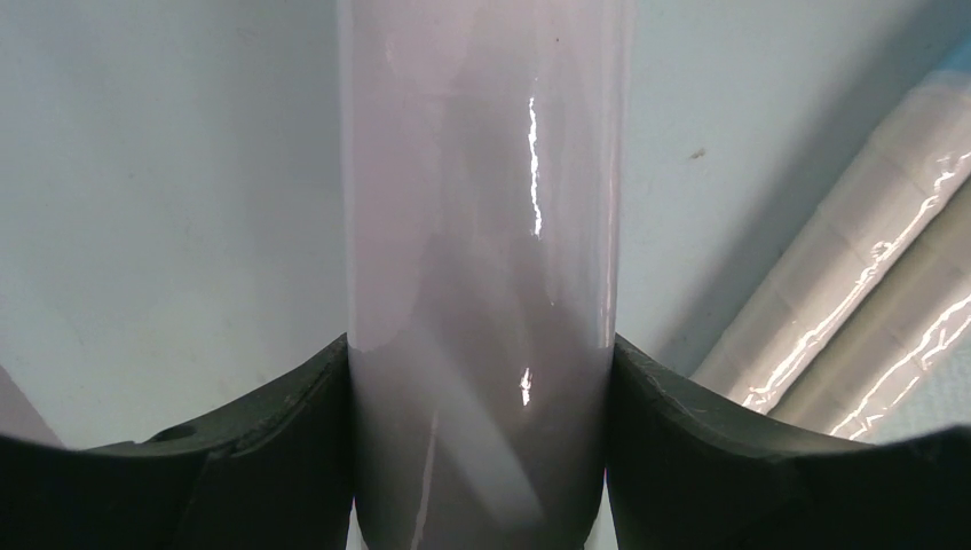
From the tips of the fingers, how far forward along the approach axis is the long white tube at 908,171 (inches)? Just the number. 1.2
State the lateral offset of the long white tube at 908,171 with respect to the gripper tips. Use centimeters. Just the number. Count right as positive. 12.1
